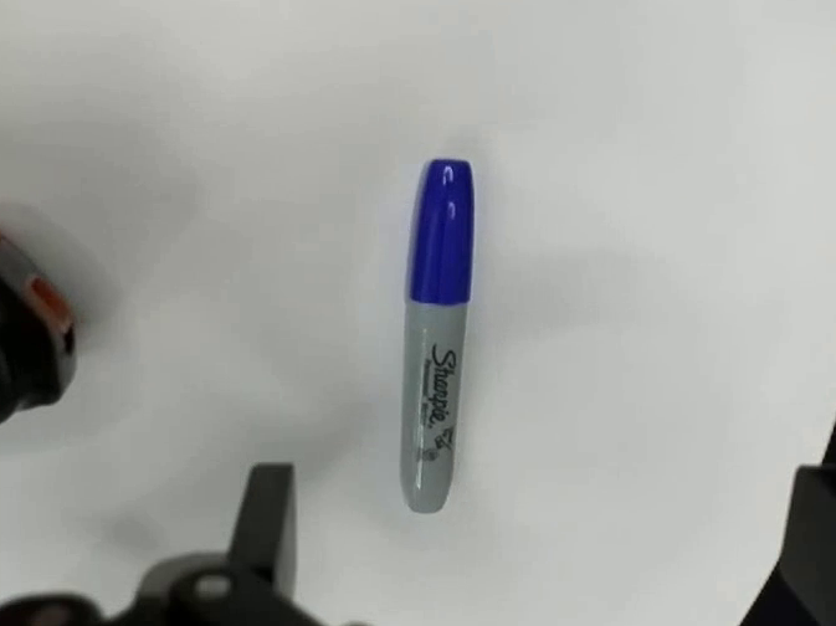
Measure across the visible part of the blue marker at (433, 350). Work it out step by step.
True size ≈ 13.4 cm
Endpoints: (420, 512), (449, 160)
Size in the image = √((449 − 420)² + (512 − 160)²) = 353 px
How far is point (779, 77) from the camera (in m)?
0.334
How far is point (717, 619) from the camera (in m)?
0.415
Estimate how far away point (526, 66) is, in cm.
31.7
